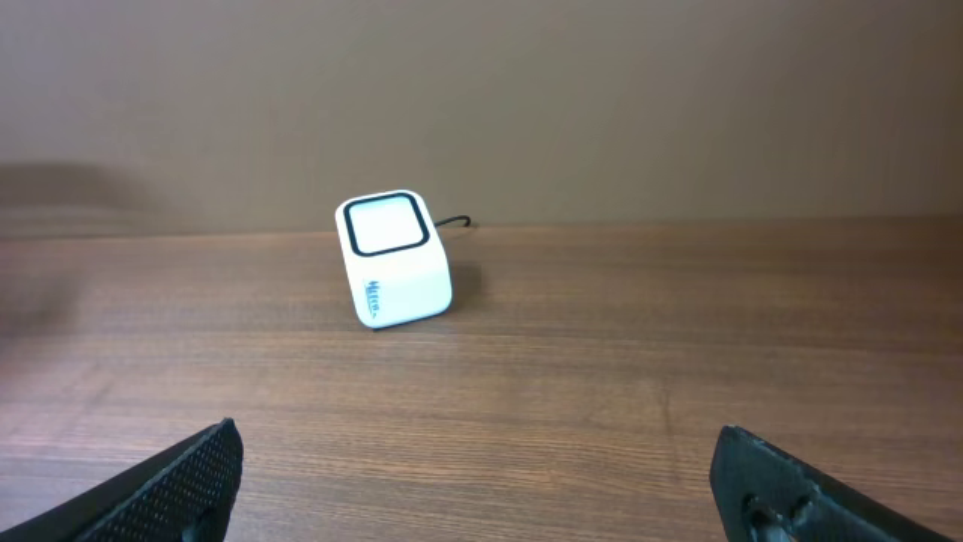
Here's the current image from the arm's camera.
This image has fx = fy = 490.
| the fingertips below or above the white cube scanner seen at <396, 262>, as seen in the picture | below |
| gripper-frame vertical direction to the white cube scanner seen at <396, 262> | down |
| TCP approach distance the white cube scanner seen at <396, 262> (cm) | 32.1 |
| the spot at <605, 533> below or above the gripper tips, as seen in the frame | below |
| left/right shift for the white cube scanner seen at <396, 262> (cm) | left by 7.3 |
